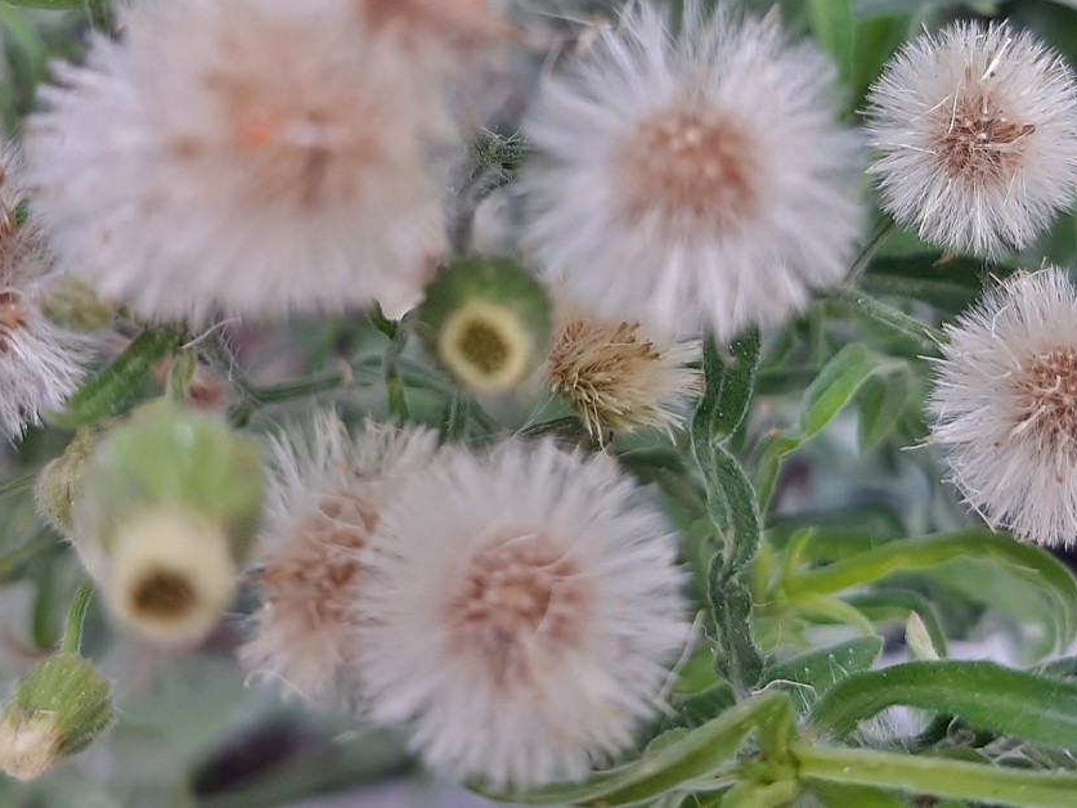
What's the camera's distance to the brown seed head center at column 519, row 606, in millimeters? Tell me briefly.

82 mm from the camera.

